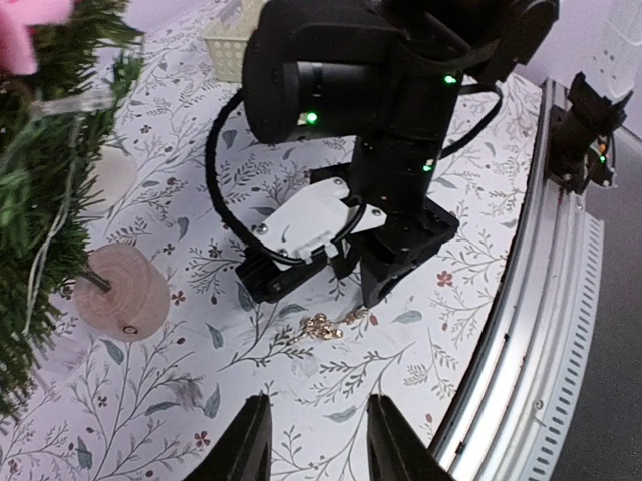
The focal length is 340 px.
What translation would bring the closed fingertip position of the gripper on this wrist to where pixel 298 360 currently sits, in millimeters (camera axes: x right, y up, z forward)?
(-17, -56, 190)

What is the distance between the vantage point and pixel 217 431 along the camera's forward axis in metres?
0.249

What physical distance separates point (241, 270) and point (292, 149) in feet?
0.754

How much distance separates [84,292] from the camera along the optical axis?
0.249 meters

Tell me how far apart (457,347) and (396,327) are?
0.064m

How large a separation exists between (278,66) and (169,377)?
0.877ft

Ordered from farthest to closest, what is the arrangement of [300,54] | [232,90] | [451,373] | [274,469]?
[232,90], [451,373], [274,469], [300,54]

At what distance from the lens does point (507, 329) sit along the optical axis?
301 mm

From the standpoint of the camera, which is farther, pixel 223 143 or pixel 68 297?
pixel 223 143

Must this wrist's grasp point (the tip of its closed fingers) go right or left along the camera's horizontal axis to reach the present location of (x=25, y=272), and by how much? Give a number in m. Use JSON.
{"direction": "left", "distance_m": 0.142}

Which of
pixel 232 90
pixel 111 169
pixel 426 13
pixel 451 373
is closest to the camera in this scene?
pixel 426 13

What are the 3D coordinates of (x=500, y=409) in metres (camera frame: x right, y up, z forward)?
(0.171, -0.163, 0.263)

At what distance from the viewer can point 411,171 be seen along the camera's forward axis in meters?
0.199

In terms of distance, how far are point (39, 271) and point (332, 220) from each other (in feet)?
0.543

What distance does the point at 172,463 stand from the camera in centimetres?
23.1

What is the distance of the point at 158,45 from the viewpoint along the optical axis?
514 mm

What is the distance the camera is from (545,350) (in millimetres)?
289

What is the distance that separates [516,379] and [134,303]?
35.5 cm

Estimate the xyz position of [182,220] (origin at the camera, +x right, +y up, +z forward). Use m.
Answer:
(-0.144, 0.016, 0.343)

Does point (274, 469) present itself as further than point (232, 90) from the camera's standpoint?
No

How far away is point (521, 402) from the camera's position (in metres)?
0.264

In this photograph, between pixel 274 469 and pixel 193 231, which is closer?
pixel 274 469

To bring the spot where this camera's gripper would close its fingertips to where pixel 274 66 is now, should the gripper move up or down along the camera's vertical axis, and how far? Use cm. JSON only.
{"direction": "up", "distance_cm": 12.2}

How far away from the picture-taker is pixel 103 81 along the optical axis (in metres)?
0.463

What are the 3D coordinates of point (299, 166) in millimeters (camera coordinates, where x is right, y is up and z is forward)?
(-21, 79, 384)

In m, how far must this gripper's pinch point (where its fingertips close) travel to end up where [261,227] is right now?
0.129

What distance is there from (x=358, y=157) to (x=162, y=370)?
24.5cm
